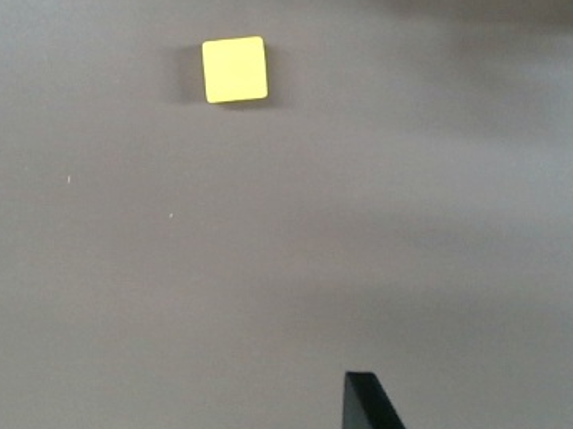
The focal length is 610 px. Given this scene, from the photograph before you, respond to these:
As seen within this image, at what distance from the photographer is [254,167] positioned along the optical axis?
0.556 m

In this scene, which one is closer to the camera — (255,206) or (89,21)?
(89,21)

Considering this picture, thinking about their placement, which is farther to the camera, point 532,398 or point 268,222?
point 532,398

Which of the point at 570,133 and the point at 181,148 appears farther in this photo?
the point at 570,133

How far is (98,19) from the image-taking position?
20.01 inches

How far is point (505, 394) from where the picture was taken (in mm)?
639

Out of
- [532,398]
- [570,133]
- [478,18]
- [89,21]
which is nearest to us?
[89,21]

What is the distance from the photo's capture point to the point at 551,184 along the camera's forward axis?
595 mm

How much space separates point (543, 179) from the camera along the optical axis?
1.946 feet

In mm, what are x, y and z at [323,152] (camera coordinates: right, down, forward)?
(33, -56, 561)

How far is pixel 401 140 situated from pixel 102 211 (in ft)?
0.918

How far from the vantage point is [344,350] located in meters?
0.608

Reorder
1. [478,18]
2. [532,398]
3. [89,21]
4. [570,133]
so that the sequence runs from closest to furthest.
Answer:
[89,21] → [478,18] → [570,133] → [532,398]

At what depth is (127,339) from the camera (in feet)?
1.901

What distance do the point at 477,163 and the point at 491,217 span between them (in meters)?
0.053

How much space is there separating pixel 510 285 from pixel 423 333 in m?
0.093

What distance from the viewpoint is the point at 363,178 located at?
57.1 centimetres

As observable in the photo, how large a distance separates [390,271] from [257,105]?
20.0cm

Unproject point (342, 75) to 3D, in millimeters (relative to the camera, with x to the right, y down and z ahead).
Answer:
(49, -124, 547)

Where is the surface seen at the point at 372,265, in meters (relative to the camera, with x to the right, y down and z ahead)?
(0.079, 0.046, 0.592)

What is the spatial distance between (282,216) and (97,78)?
20.9 centimetres

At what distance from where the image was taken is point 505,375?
635mm

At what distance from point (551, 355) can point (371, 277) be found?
0.195 meters
